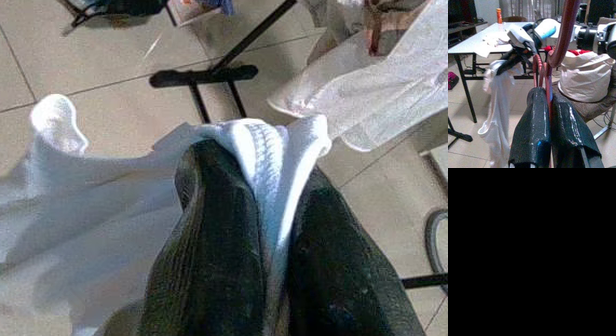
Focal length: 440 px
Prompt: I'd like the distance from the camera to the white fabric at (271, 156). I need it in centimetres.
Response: 7.6

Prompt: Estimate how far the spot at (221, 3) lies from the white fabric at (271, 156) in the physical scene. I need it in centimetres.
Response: 124.9

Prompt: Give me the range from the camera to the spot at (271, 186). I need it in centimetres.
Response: 7.5

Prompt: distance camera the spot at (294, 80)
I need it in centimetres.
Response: 91.0

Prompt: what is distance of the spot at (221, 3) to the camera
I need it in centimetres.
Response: 122.9

